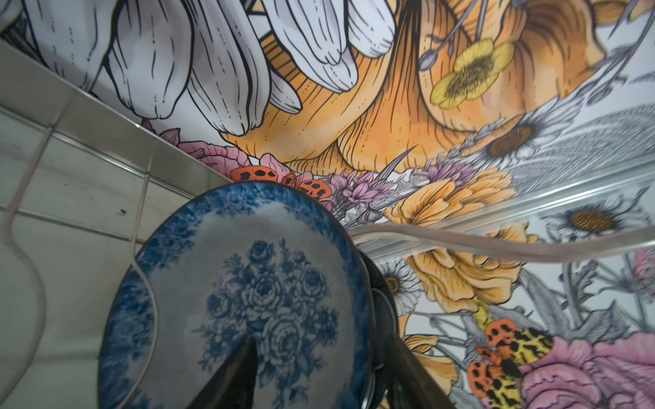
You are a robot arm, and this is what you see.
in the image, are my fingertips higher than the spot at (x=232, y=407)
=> Yes.
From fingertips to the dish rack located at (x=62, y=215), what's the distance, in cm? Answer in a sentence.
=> The Euclidean distance from the gripper fingertips to the dish rack located at (x=62, y=215) is 14.3 centimeters.
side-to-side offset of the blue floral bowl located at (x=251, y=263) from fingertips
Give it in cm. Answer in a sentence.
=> The lateral shift required before the jaws line up with the blue floral bowl located at (x=251, y=263) is 3.6 centimeters left.
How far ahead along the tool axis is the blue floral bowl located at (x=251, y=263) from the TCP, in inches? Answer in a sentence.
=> Counting only the direction the gripper points, the blue floral bowl located at (x=251, y=263) is ahead of the jaw tips by 1.5 inches.
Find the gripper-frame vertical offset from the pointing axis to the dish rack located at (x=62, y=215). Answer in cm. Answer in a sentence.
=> The up/down move of the end effector in its own frame that lines it up with the dish rack located at (x=62, y=215) is 3.6 centimeters up.
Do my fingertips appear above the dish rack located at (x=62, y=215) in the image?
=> No.
